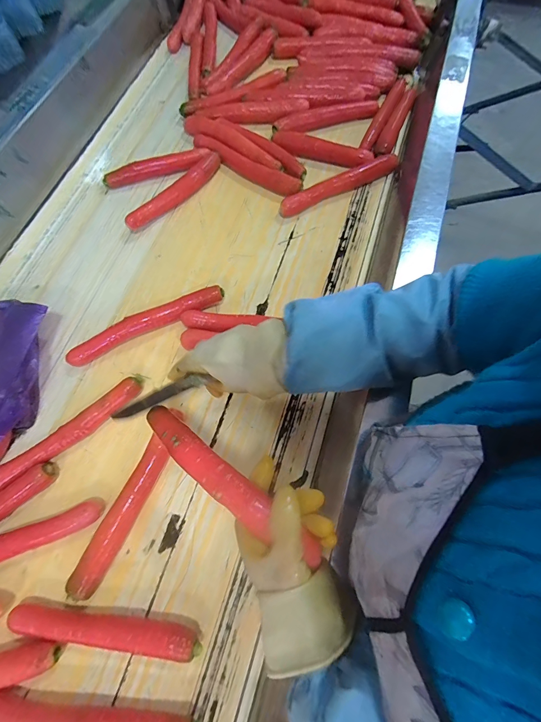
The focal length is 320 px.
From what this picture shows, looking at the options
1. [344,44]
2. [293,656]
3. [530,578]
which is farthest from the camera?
[344,44]

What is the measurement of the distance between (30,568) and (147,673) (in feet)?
0.69

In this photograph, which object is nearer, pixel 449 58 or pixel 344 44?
pixel 449 58

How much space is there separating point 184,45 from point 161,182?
463 mm

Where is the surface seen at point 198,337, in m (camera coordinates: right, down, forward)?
(-0.117, -0.038, 0.528)

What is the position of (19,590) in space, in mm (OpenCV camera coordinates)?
(-337, 308, 435)

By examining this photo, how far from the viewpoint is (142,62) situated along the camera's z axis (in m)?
0.81

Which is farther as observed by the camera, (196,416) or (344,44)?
(344,44)

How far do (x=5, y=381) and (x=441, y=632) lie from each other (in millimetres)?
569

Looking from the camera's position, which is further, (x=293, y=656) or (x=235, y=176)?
(x=235, y=176)

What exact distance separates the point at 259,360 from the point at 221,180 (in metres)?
0.49

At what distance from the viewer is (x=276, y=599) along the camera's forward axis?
10.56 inches

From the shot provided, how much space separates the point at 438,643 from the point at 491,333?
9.65 inches

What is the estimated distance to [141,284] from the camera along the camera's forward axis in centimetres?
59.5

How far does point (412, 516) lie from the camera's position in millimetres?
205

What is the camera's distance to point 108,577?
445mm

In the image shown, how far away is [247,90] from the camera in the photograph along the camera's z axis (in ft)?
2.35

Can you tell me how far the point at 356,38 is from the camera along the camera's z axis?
30.46 inches

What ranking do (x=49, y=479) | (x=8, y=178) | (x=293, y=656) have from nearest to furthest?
1. (x=293, y=656)
2. (x=49, y=479)
3. (x=8, y=178)

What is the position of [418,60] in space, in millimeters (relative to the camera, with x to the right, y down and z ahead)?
(353, -716, 773)

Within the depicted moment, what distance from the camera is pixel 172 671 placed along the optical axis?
0.41m

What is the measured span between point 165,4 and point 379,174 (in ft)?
2.42

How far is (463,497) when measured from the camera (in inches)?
7.30
